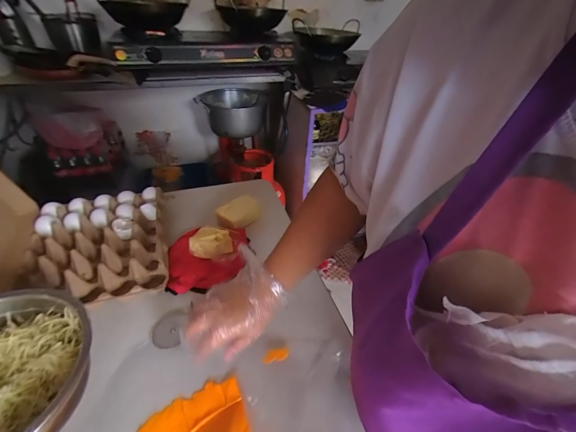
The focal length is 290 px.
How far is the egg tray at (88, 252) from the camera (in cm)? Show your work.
Edge pixels: (26, 260), (168, 259)
Physical size: about 27.1 cm
Size in pixels = sqrt((168 - 26)^2 + (260 - 259)^2) = 142 px
Distance = focal length * physical size / size in pixels = 290 * 27.1 / 142 = 55.3 cm
